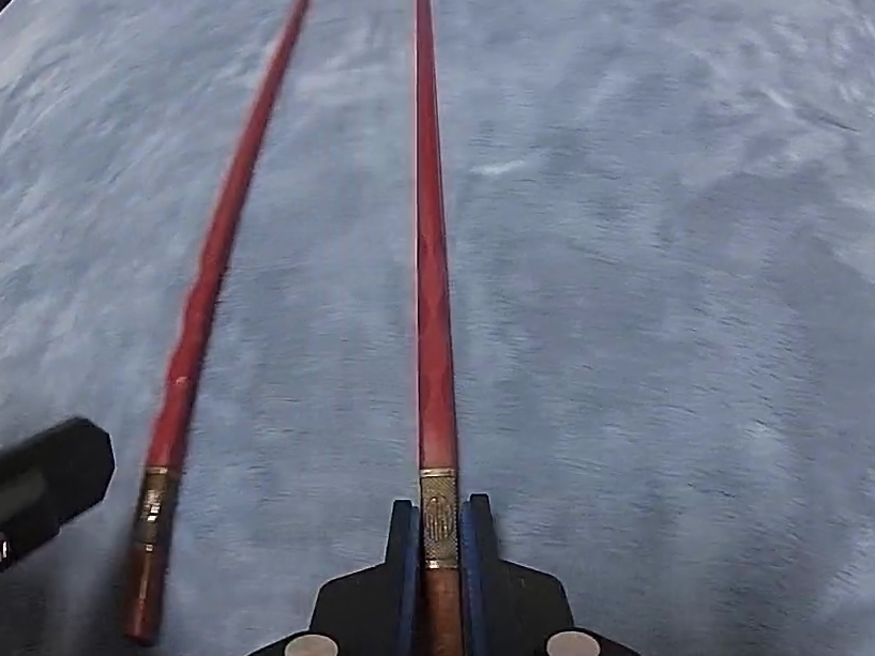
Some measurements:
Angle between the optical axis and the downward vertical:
33 deg
